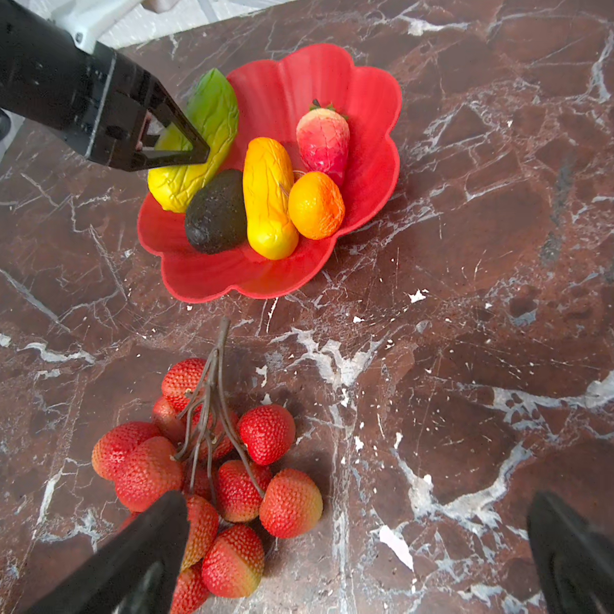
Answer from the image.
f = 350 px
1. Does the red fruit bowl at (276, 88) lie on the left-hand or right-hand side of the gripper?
Left.
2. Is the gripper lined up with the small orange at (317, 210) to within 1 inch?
No.
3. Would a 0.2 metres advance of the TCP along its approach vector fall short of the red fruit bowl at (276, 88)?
Yes.
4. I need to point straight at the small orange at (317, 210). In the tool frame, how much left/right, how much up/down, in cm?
Left: 2.6 centimetres / up: 3.0 centimetres.
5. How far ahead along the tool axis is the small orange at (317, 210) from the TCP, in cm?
21.5 centimetres.
